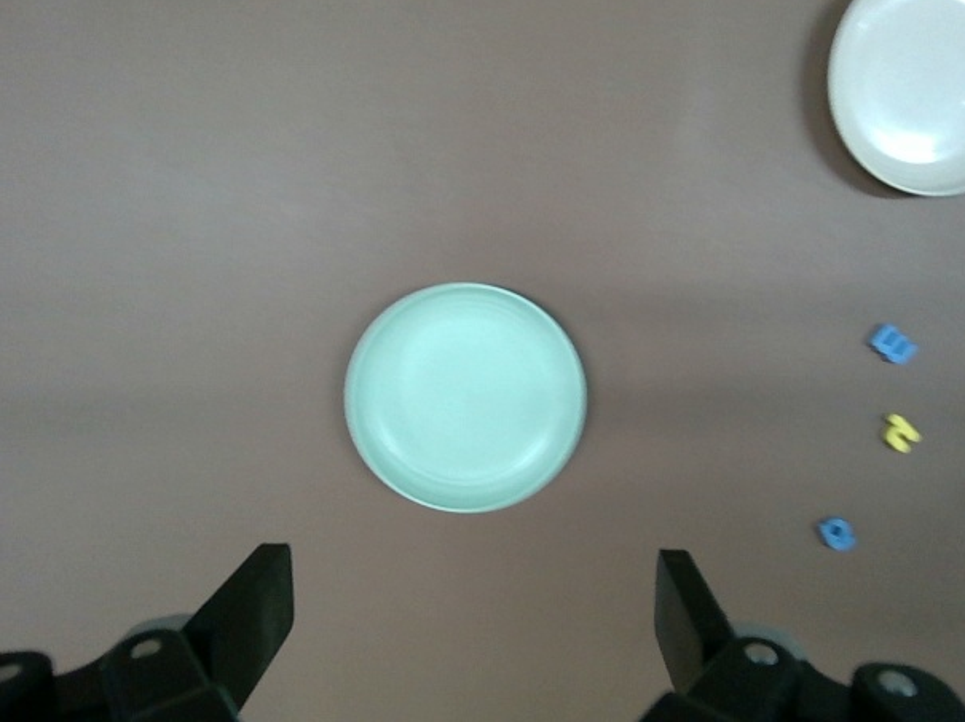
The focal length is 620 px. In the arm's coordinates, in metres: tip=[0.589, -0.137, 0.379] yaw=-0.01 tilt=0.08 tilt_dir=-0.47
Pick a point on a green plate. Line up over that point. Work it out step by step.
Green plate: pixel (466, 380)
Going straight down, the gripper lands at: (473, 364)
Error right in the image ≈ -0.006 m
Error up in the image ≈ -0.014 m
Image right, in the arm's axes = (cos(yaw), sin(yaw)) = (cos(-0.01), sin(-0.01)) = (1.000, -0.010)
Image up, in the arm's axes = (-sin(yaw), cos(yaw)) = (0.010, 1.000)
Move = error right * image right + error up * image up = -0.006 * (1.000, -0.010) + (-0.014) * (0.010, 1.000) = (-0.006, -0.014) m
Target = tip + move = (0.589, -0.137) + (-0.006, -0.014) = (0.583, -0.151) m
Distance to move = sqrt((-0.006)^2 + (-0.014)^2) = 0.015 m
Lined up before moving (within 0.02 m)? 0.015 < 0.02, so yes
